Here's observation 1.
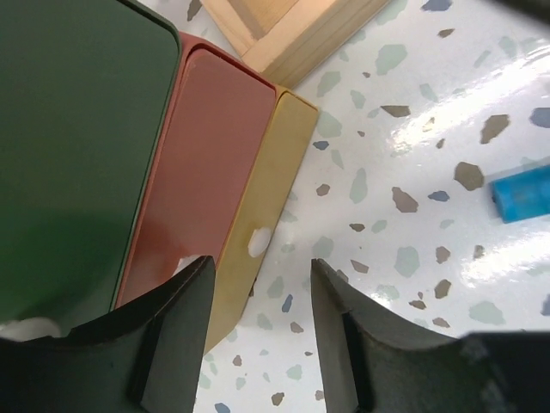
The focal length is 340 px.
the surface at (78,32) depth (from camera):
6.8 centimeters.
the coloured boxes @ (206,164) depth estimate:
13.1 centimeters.
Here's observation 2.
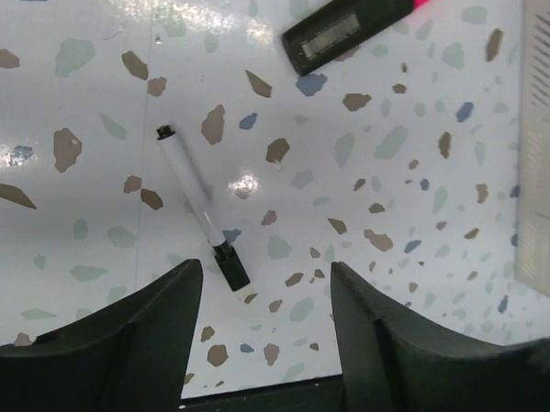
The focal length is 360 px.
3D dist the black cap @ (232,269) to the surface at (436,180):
16.2 centimeters.
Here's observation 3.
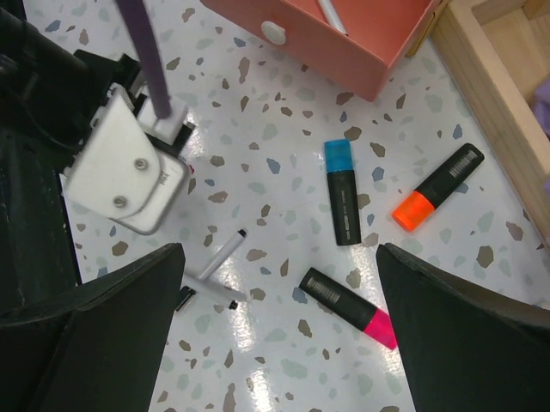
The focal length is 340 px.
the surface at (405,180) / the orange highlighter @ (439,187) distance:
3.3 centimeters.
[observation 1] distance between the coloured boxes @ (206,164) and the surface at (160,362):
7.5 centimeters.
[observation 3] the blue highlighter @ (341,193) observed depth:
33.0 centimeters.
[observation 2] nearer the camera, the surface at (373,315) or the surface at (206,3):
The surface at (373,315).
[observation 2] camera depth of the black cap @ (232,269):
21.2 centimeters.
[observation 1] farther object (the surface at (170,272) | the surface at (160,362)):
The surface at (170,272).
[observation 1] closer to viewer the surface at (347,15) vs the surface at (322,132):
The surface at (347,15).
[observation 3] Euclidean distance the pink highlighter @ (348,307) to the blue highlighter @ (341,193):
10.9 centimeters.
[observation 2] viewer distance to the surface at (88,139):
17.5 centimeters.
